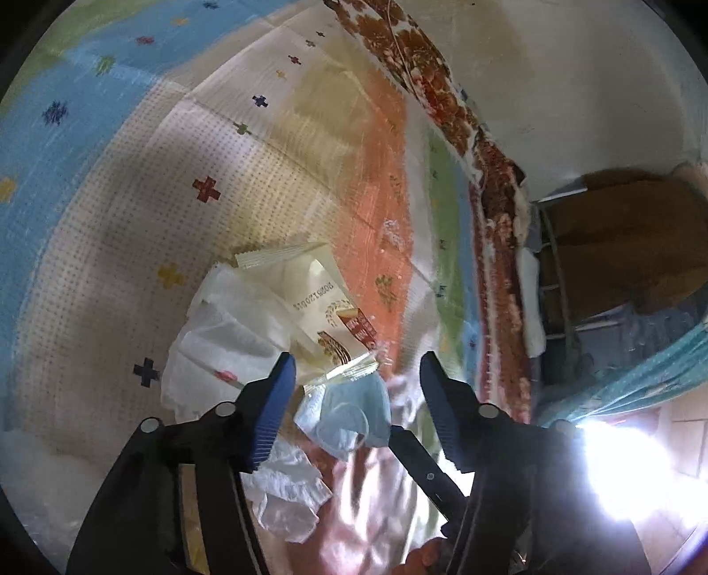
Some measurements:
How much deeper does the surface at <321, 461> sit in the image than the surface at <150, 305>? About 64mm.
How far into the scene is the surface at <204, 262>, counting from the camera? About 147mm.
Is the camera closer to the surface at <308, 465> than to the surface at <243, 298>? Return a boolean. False
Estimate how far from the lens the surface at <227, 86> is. About 162mm.
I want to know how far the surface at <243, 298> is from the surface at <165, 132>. About 130mm.
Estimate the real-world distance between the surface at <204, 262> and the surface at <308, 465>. About 159mm.
